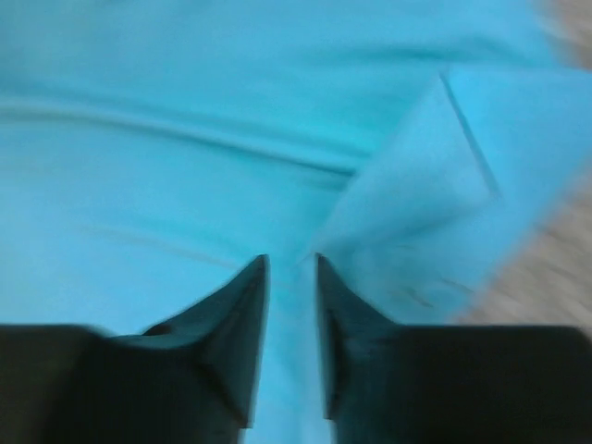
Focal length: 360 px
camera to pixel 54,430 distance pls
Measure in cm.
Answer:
3.1
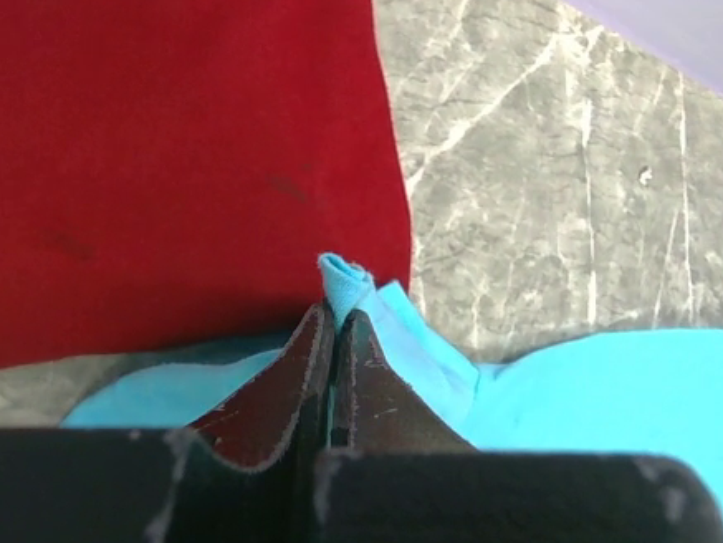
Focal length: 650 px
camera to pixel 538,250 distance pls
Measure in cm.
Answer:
37.6
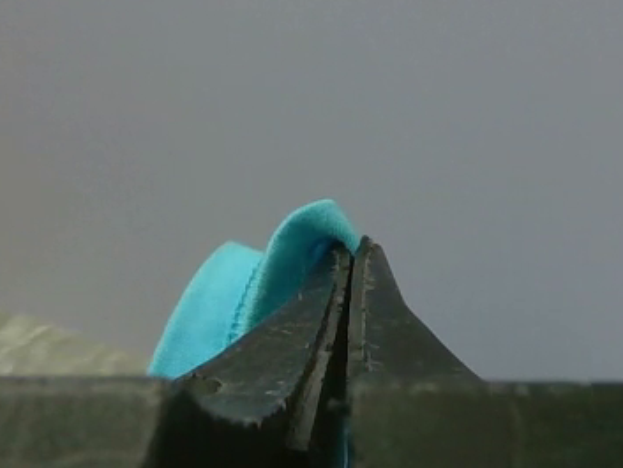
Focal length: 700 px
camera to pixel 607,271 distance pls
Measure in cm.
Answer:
61.3
